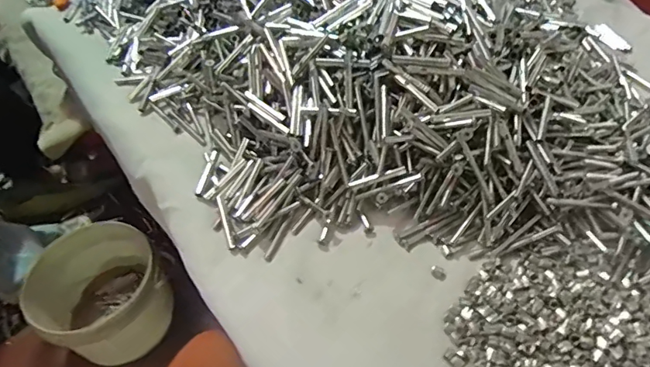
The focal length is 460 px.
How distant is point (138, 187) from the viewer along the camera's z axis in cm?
62.5

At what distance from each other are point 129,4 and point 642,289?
85.8 cm

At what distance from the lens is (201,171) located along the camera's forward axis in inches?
22.46

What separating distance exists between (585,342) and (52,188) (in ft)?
4.30

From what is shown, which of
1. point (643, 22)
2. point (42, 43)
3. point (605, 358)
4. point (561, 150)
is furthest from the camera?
point (42, 43)

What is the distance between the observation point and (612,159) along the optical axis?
1.684 feet

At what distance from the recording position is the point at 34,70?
42.09 inches

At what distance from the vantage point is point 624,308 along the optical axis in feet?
1.42

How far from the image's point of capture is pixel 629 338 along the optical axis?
0.41m

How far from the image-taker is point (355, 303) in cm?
47.3

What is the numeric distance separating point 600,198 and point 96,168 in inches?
48.21

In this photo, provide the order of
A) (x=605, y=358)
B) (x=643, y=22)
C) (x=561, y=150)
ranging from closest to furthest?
(x=605, y=358)
(x=561, y=150)
(x=643, y=22)

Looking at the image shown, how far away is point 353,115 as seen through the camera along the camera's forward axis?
0.53m

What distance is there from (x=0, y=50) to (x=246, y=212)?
3.391 feet

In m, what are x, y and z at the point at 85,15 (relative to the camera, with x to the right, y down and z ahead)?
(-0.419, -0.295, 0.820)

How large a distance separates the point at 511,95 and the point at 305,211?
269 millimetres

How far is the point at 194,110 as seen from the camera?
25.47 inches

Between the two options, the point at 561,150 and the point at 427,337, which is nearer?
the point at 427,337

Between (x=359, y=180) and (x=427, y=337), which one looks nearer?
(x=427, y=337)

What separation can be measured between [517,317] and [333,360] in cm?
17.9

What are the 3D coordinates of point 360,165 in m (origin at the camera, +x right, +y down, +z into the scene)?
(0.041, -0.021, 0.531)

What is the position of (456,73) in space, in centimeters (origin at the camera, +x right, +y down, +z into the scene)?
(15.2, -12.7, 52.3)

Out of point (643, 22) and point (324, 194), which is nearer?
point (324, 194)
